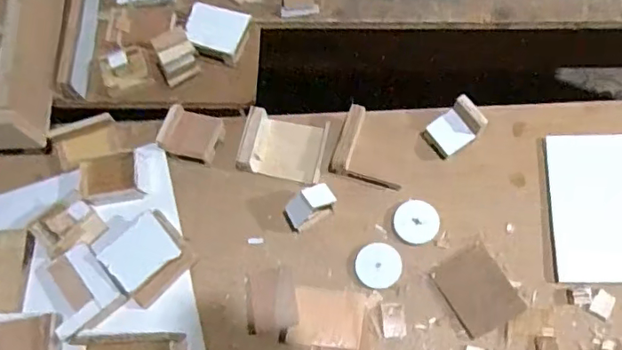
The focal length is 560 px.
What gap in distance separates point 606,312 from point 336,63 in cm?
47.8

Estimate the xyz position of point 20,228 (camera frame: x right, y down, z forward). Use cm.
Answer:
(-36.0, 6.8, 71.3)

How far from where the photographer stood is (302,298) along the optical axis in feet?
2.190

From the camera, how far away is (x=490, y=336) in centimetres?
62.7

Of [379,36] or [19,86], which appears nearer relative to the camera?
[19,86]

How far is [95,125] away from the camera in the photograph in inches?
29.95

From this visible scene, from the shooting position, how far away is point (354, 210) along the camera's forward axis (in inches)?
27.66

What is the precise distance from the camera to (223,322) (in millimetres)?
669

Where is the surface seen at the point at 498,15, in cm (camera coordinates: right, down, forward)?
(26.3, -22.2, 76.9)

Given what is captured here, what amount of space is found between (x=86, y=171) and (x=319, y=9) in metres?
0.377

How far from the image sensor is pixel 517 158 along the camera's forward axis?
2.319 ft

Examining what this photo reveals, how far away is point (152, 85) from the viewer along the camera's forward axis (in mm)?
759

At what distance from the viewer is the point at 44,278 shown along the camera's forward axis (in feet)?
2.289

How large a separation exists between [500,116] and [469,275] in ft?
0.732

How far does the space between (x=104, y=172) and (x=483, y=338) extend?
510mm

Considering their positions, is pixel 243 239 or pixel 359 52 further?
pixel 359 52

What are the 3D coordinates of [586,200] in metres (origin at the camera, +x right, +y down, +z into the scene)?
(0.350, 0.032, 0.685)

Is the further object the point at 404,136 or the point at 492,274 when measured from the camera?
the point at 404,136

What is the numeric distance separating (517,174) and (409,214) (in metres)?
0.151

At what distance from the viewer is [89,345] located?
0.628 metres

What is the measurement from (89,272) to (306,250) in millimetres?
259
